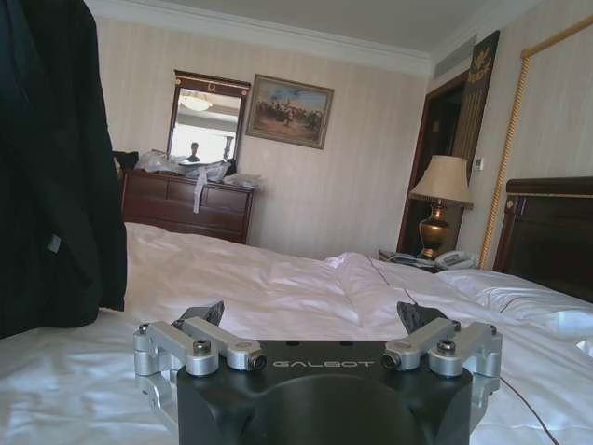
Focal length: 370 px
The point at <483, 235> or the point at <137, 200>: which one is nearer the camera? The point at <483, 235>.
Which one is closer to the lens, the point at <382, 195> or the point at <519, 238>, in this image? The point at <519, 238>.
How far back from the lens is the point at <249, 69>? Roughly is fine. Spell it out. Three hundred sixty-nine centimetres.
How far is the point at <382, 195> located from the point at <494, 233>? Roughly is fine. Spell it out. One hundred sixty-nine centimetres.
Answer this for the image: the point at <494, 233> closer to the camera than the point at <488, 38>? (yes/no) Yes.
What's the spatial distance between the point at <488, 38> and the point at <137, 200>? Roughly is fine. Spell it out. Three hundred thirteen centimetres.
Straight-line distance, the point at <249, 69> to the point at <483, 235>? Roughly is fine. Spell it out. Two hundred seventy centimetres.
